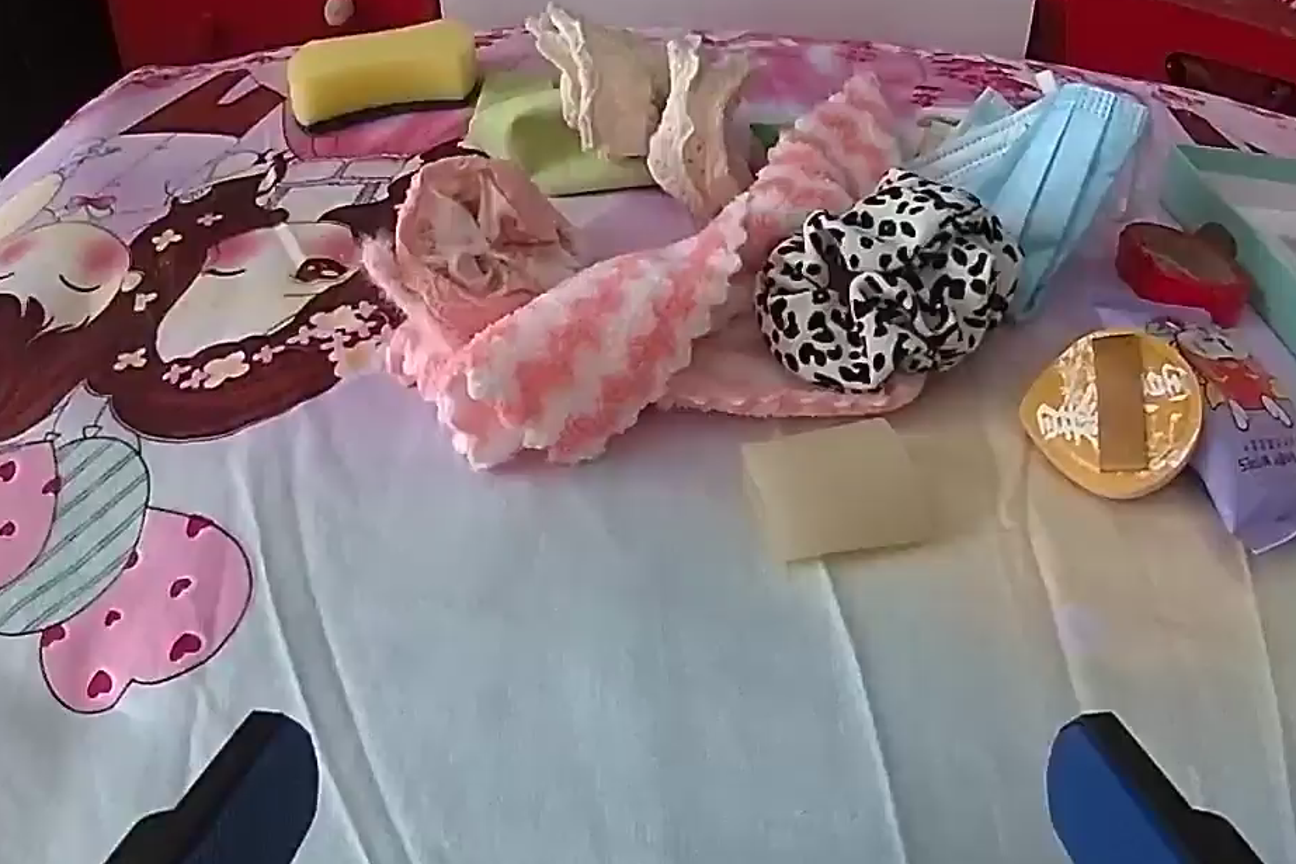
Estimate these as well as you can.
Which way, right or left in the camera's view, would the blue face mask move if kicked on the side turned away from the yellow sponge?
Left
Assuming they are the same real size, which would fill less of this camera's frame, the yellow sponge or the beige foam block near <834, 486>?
The yellow sponge
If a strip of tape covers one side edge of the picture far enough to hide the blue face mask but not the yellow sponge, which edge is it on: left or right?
Right
